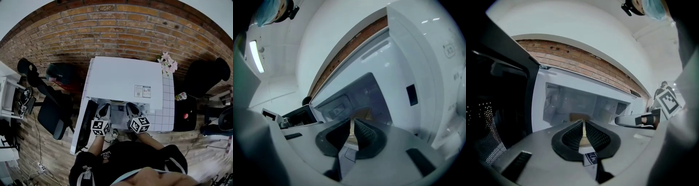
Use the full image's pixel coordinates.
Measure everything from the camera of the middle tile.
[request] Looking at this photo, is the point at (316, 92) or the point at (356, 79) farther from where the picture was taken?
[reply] The point at (316, 92).
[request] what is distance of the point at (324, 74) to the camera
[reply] Roughly 85.0 centimetres.
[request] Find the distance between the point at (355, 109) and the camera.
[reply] Roughly 42.9 centimetres.
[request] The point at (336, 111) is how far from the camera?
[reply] Roughly 34.3 centimetres.
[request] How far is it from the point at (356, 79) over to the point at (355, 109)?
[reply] Roughly 38.9 centimetres.
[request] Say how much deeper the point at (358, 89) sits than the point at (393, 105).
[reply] Roughly 32.8 centimetres.
